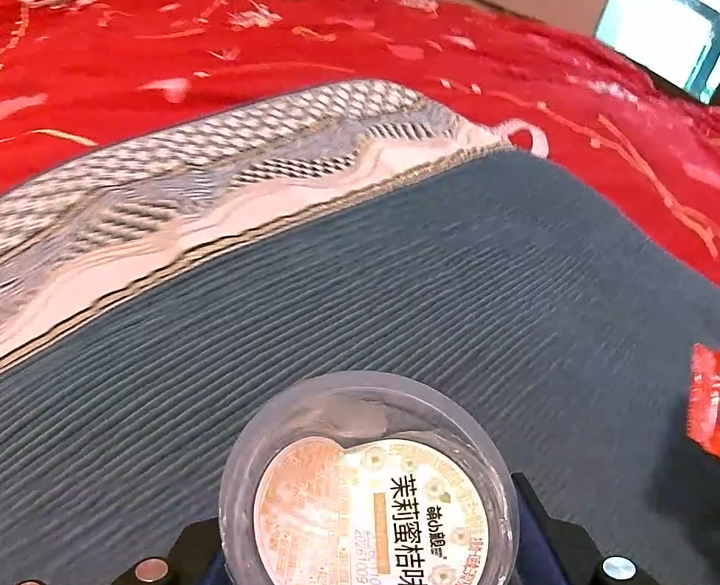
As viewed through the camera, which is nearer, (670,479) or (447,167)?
(670,479)

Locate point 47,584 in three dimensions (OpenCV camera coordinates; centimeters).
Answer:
(-11.5, 9.7, 10.8)

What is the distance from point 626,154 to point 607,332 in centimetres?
35.7

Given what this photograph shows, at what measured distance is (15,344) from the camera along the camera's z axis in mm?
178

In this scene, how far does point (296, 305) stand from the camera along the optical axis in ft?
0.719

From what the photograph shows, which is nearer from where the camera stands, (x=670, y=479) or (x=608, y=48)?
(x=670, y=479)

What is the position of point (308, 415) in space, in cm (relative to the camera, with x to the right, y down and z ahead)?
(-1.2, 2.9, 10.4)

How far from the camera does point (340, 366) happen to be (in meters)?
0.197

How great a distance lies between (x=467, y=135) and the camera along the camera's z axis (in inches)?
15.99

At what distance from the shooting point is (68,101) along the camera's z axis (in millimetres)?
380

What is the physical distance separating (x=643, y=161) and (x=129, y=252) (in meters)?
0.558

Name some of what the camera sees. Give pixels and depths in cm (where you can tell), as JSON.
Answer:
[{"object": "blue ribbed blanket", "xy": [308, 307], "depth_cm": 21.9}, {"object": "clear jelly cup", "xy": [369, 520]}, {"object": "red bedspread", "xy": [234, 50], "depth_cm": 50.7}]

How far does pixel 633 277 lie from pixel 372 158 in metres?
0.213

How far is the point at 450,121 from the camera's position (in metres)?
0.422

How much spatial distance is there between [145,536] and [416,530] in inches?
4.10

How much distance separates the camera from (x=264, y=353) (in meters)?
0.195

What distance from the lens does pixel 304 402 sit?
10.6 centimetres

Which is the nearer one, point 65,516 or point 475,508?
point 475,508
